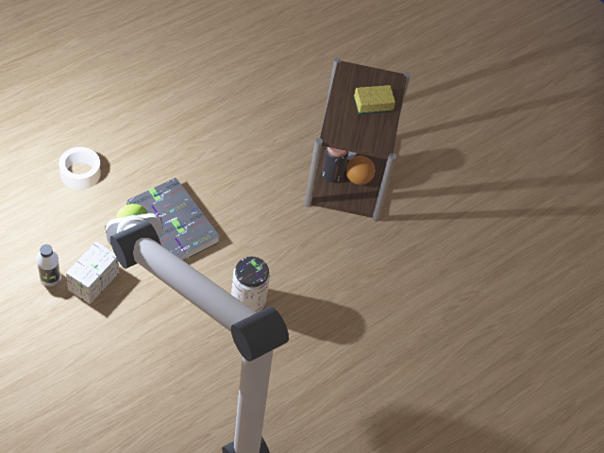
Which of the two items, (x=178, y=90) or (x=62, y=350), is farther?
(x=178, y=90)

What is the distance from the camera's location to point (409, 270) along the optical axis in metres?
2.956

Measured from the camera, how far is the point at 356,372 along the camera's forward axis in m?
2.772

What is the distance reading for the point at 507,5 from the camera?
11.660 feet

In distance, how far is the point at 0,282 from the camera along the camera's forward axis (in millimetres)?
2814

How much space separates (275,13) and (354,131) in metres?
0.735

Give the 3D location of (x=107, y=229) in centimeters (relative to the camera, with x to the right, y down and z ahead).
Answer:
(-41.3, 0.7, 243.4)

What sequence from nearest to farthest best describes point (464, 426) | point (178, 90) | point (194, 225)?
point (464, 426) → point (194, 225) → point (178, 90)

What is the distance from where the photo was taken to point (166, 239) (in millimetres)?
2898

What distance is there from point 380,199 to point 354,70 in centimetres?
34.2

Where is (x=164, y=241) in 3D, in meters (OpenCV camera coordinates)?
(-0.346, 0.037, 2.894)

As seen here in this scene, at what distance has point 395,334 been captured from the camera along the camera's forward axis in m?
2.843

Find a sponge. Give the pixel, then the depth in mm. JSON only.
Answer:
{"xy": [374, 99], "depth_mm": 2869}

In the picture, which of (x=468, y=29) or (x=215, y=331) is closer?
(x=215, y=331)

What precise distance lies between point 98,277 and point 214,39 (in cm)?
91.9

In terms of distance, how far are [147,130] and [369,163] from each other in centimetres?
61.3

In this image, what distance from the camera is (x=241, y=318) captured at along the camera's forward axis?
209.0 cm

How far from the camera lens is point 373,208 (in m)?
3.037
